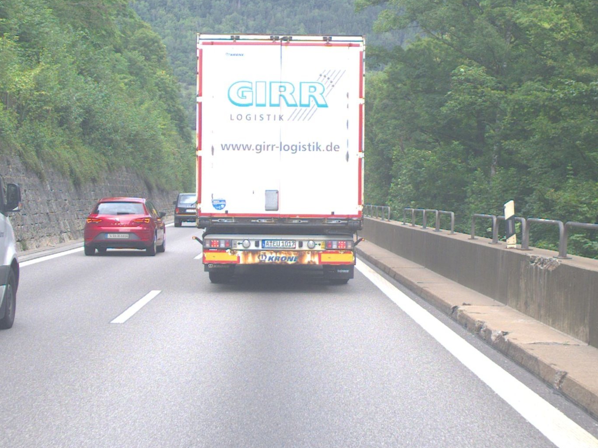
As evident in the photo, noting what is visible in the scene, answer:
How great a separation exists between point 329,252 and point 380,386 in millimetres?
10327

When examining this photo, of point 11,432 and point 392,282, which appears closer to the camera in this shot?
point 11,432

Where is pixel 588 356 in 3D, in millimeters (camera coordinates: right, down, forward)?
(2528, 1150, 13145)

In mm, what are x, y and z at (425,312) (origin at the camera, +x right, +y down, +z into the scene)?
(1654, 1144, 19568)

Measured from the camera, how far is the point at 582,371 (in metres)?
11.9

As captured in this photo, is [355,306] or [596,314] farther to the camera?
[355,306]

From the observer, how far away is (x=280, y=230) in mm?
25764

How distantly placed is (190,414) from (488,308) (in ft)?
28.0

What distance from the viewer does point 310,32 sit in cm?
2205

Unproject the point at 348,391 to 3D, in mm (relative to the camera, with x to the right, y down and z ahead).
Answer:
(388, 1301, 11733)

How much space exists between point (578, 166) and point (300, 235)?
25676 millimetres

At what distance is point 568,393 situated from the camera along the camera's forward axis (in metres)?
11.6

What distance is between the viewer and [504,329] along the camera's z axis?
51.6 feet

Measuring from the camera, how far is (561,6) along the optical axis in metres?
48.5

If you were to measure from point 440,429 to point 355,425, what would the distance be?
0.60 m

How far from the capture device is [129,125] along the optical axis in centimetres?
6468

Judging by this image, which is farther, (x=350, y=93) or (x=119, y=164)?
(x=119, y=164)

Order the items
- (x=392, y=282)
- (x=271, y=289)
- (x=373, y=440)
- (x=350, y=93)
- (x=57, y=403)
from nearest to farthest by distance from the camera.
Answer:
(x=373, y=440) < (x=57, y=403) < (x=350, y=93) < (x=271, y=289) < (x=392, y=282)

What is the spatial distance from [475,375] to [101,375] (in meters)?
3.19

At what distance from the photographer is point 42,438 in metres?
9.31

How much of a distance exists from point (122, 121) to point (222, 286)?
3820cm

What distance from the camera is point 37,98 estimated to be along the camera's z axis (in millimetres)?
43997

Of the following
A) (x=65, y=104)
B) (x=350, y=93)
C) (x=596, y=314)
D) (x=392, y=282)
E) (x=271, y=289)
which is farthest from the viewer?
(x=65, y=104)
